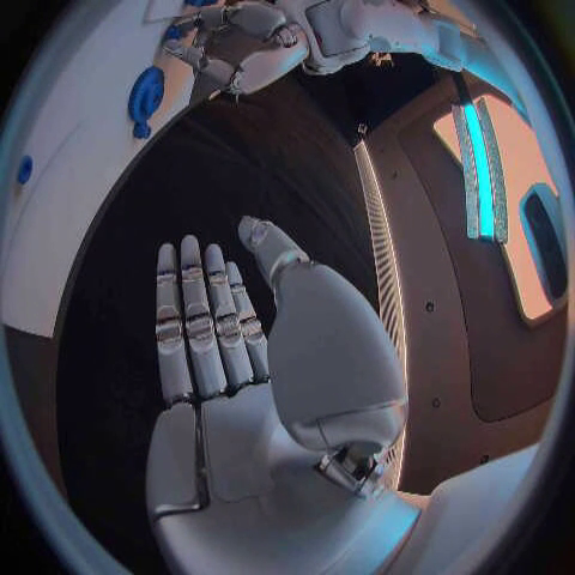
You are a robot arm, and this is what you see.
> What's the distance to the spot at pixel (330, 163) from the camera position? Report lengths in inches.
56 in
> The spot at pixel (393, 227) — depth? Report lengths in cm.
163 cm
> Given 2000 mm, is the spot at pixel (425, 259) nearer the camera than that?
yes
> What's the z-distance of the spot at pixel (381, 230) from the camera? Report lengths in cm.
172 cm
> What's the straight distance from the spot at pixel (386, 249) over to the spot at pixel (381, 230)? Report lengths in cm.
22 cm
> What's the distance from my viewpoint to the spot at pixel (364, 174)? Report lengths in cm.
198 cm
